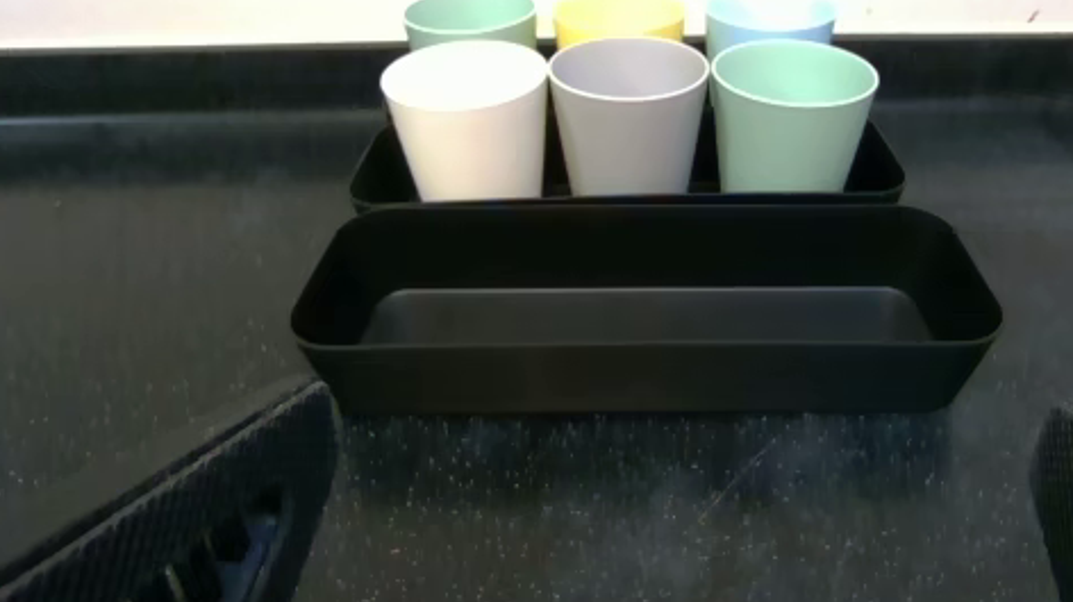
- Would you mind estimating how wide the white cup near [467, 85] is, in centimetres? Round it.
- 6cm.
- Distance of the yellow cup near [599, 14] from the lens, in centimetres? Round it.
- 42cm.
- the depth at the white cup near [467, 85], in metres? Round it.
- 0.34m.
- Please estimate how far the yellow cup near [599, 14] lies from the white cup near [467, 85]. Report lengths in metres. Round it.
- 0.11m.
